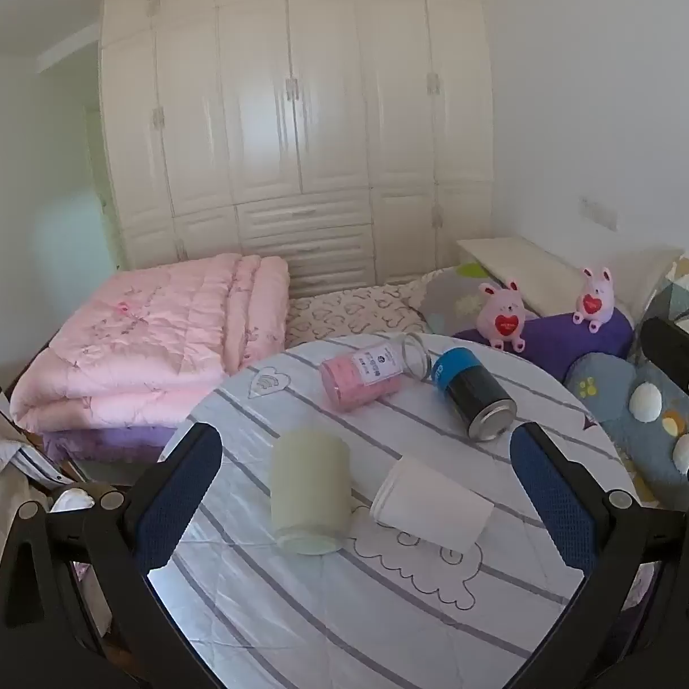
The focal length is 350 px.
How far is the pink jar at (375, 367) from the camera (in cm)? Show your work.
Physical size ≈ 6.2 cm
Edge pixels: (367, 348), (386, 394)
Size in the image = √((386 − 367)² + (394 − 348)²) = 50 px
Distance = focal length × physical size ÷ size in the image = 350 × 6.2 ÷ 50 = 43.4 cm
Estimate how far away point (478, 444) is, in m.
0.367
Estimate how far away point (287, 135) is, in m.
1.689
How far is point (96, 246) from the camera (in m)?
2.567
